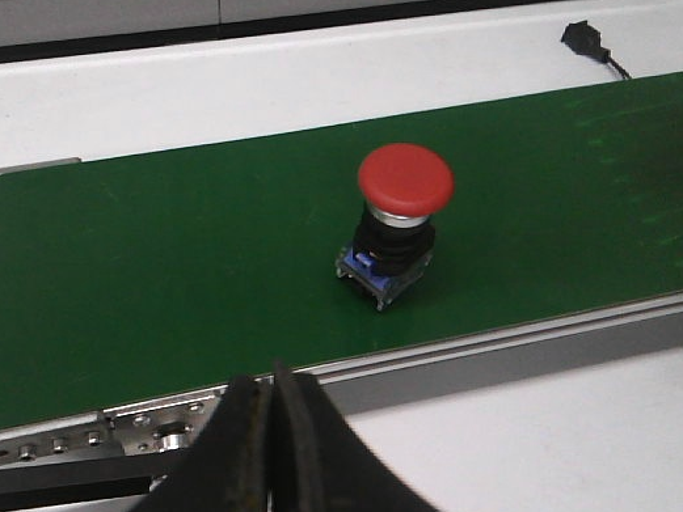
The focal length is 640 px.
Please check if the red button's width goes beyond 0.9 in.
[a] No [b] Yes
[b]
